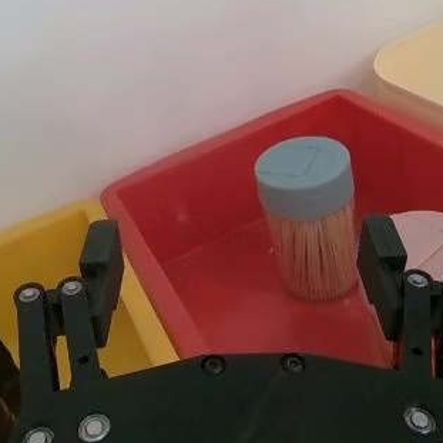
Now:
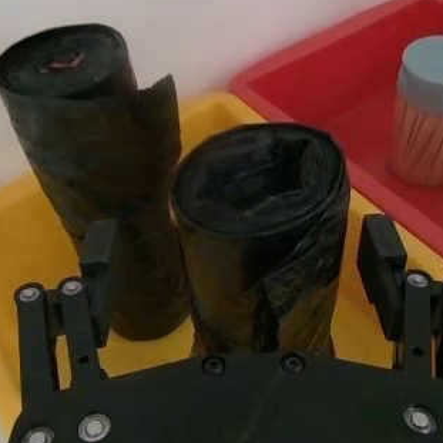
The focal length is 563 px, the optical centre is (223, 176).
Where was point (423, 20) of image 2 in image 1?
[335, 121]
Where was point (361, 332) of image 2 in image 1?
out of view
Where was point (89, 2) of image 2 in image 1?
out of view
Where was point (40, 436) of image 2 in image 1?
on the gripper
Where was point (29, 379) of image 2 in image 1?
on the gripper
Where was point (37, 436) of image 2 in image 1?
on the gripper
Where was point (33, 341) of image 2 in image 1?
on the gripper
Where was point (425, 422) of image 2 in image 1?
on the gripper
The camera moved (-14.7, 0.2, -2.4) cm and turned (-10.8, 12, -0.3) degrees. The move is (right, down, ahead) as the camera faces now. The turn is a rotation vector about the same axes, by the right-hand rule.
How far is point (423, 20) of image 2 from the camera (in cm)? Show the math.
Same point in image 1: (335, 121)
Lens distortion: small
Corrected for the turn = (335, 121) rotated by (10.8, -12, 0.3) degrees = (218, 13)
Shift in x = 218 − 423 = -205 px
Pixels from centre = 218 − 223 = -5 px
Depth = (focal length × move right − pixels from centre × move ahead) / shift = (563 × (-14.7) − (-5) × (-2.4)) / (-205) = (-8276.1 − 12) / (-205) = -8288.1 / (-205) = 40.4 cm
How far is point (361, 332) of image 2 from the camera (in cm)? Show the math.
Same point in image 1: out of view, so can't triangulate
Estimated depth ≈ 28.5 cm
